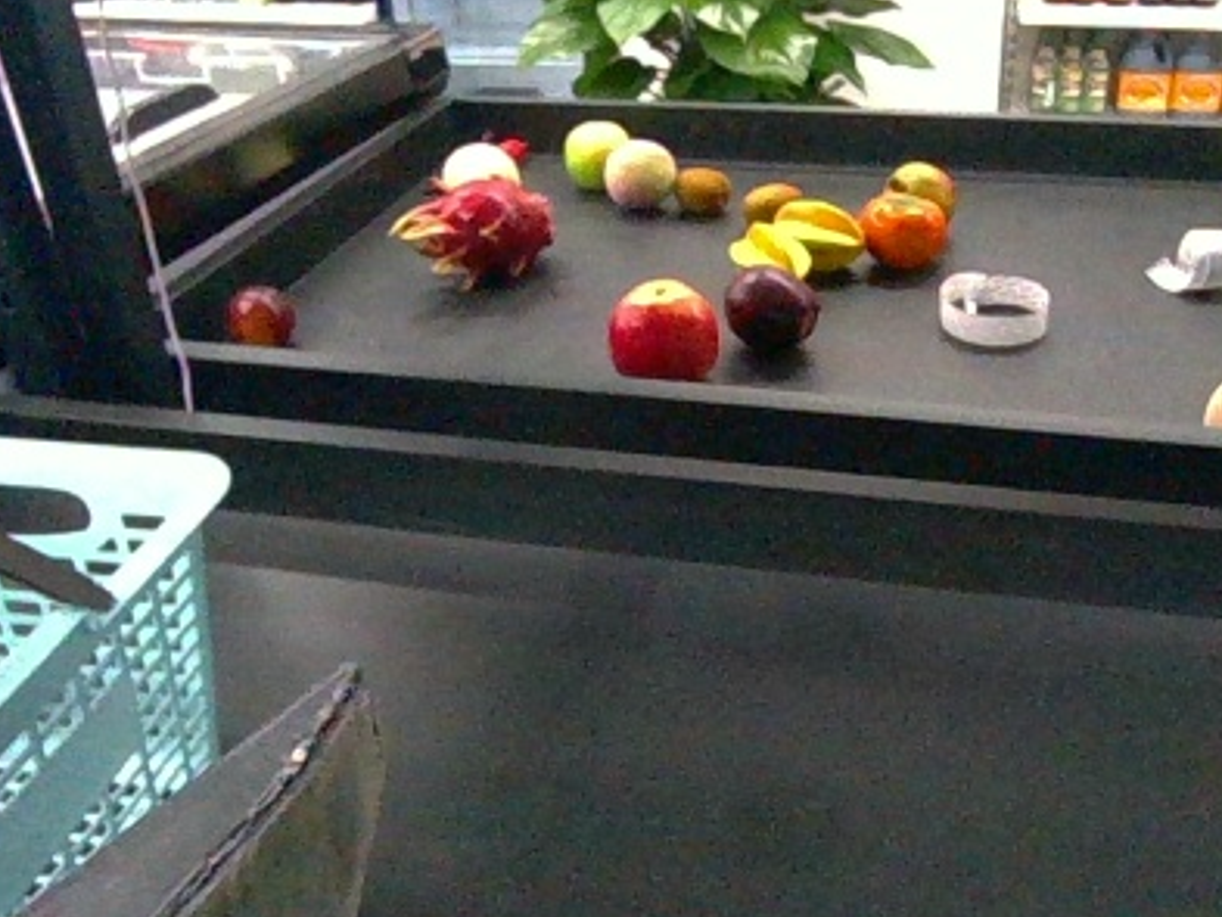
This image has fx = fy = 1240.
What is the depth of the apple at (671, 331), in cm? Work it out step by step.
True size ≈ 9.5 cm
Edge pixels: (611, 331), (719, 331)
Size in pixels = 719 - 611 = 108 px
Depth = focal length · true size / size in pixels = 1240 · 9.5 / 108 = 109.1 cm
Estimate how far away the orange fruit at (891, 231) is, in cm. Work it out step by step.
True size ≈ 8.6 cm
Edge pixels: (862, 231), (946, 231)
Size in pixels = 946 - 862 = 84 px
Depth = focal length · true size / size in pixels = 1240 · 8.6 / 84 = 127.0 cm
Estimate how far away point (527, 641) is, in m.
0.781
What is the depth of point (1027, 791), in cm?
66.7
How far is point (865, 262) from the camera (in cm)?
129.2
